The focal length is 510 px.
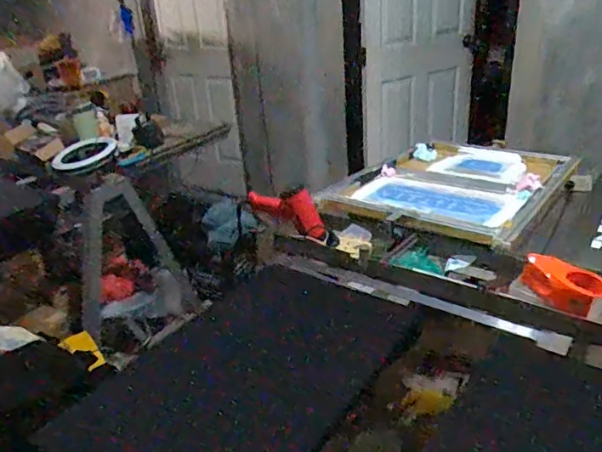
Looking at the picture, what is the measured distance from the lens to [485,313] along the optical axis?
105.8 centimetres

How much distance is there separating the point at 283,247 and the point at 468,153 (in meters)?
0.881

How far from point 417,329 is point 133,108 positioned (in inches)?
29.76

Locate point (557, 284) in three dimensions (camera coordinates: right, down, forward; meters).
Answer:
(0.493, 0.112, 0.983)

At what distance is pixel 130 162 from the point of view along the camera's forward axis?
0.596 m

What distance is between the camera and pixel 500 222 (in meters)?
1.218

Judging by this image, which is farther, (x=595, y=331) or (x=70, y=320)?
(x=595, y=331)

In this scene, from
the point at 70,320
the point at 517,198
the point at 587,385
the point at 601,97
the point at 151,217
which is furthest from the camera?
the point at 601,97

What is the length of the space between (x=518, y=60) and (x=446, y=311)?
66.61 inches

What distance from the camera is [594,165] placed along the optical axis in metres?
2.243

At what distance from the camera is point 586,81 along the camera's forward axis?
2.208 meters

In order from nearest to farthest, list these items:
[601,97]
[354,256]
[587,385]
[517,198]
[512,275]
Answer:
1. [587,385]
2. [512,275]
3. [354,256]
4. [517,198]
5. [601,97]

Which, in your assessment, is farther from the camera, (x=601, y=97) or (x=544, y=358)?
(x=601, y=97)

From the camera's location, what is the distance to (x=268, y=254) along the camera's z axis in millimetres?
1262

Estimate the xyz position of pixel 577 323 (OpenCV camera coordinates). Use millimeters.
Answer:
(520, 183, 961)

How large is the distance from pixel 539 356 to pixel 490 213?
0.429 metres

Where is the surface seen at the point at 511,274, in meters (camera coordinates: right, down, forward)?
(0.446, 0.104, 1.086)

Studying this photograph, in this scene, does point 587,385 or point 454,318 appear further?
point 454,318

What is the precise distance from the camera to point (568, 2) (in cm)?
210.9

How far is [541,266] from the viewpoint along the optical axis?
39.52 inches

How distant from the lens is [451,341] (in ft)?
3.534

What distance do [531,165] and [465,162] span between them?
0.675 ft

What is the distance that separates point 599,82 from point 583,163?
34.6 cm
